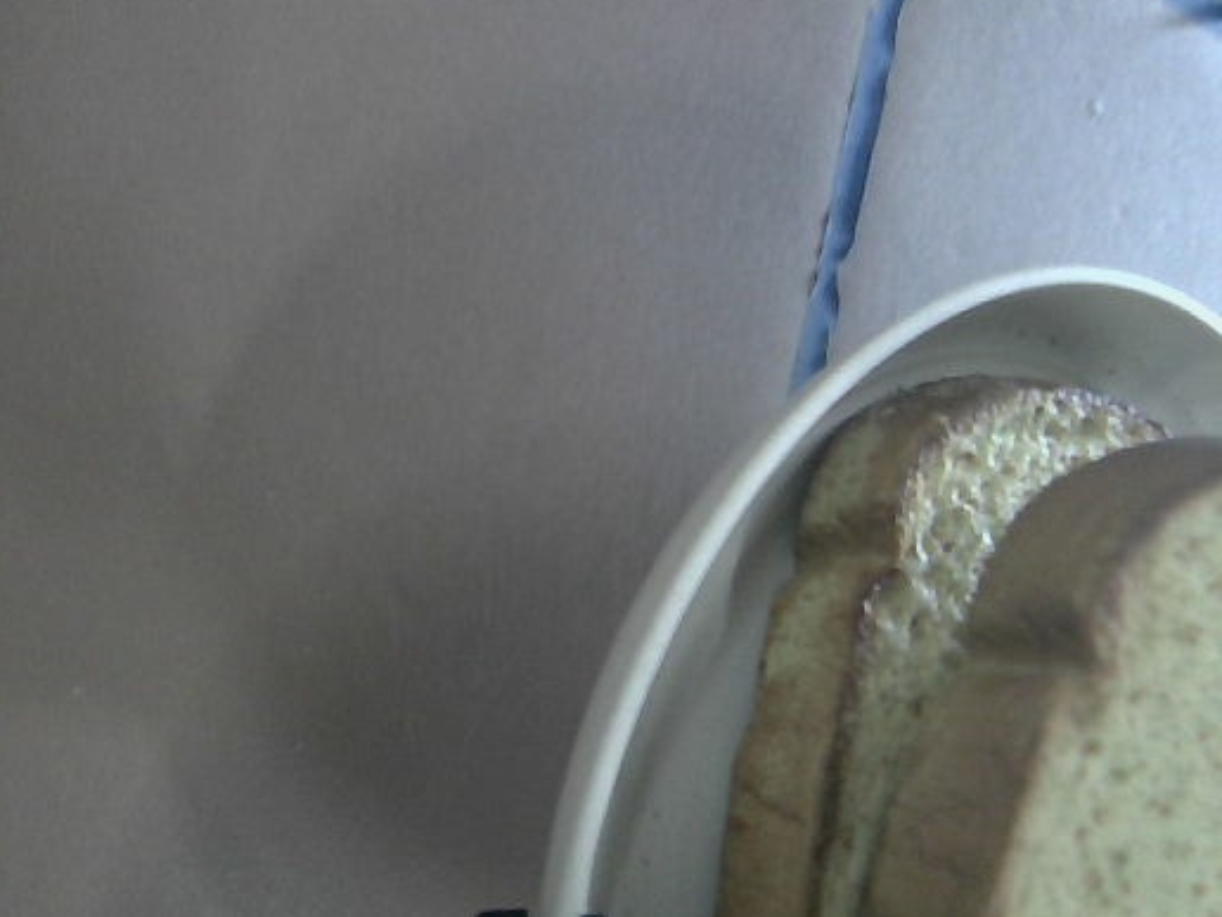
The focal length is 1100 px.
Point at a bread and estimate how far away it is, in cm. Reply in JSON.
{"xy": [924, 477], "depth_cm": 16.1}
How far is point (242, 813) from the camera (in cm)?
19.1
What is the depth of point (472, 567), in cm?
20.8
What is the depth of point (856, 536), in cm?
16.4
